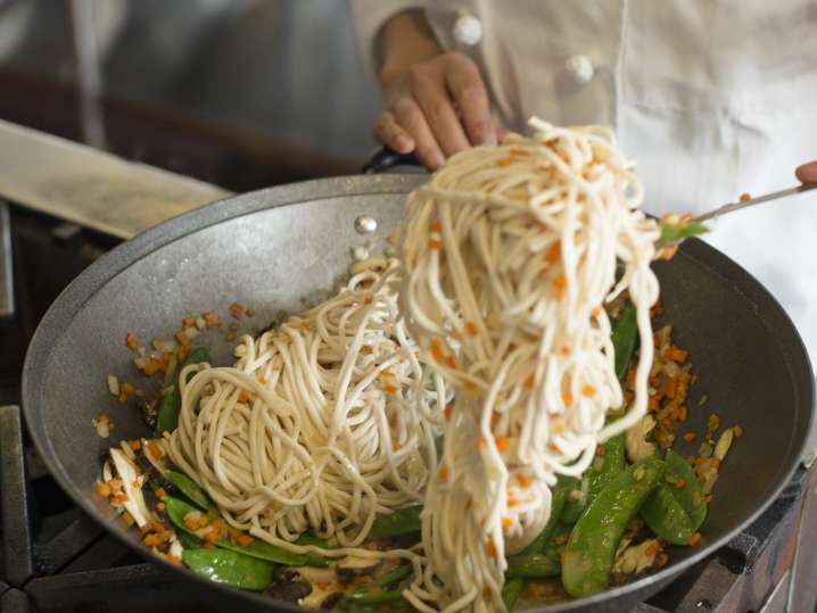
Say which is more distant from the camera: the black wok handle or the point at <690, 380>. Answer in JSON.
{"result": "black wok handle"}

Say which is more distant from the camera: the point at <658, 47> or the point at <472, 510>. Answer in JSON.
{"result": "point at <658, 47>"}

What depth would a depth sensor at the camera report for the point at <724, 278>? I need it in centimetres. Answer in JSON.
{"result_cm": 91.5}

